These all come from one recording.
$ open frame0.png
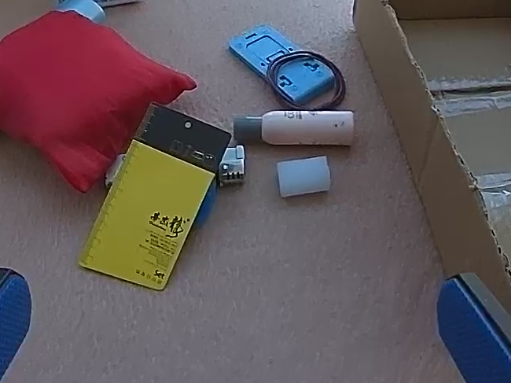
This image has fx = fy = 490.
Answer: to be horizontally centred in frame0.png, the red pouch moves right.
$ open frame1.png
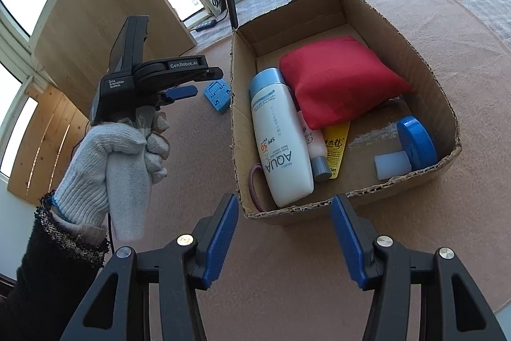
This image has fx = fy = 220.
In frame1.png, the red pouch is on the right.
